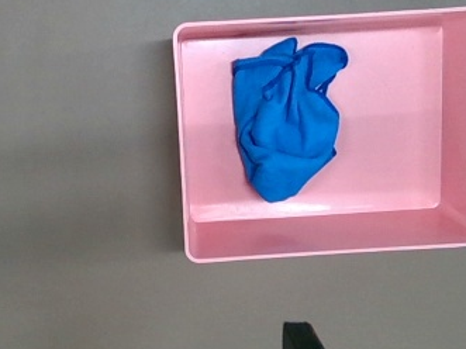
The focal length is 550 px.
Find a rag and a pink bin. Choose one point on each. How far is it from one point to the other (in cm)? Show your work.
Rag: at (285, 117), depth: about 60.4 cm
Pink bin: at (331, 235), depth: about 59.5 cm
Offset in the image plane: about 13.9 cm
Depth offset = 60.4 - 59.5 = 0.9 cm
Distance = sqrt(offset in the image plane^2 + depth offset^2) = sqrt(13.9^2 + 0.9^2) = 13.9 cm
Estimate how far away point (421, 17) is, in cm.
57.8
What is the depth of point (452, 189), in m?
0.623
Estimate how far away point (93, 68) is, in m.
0.626
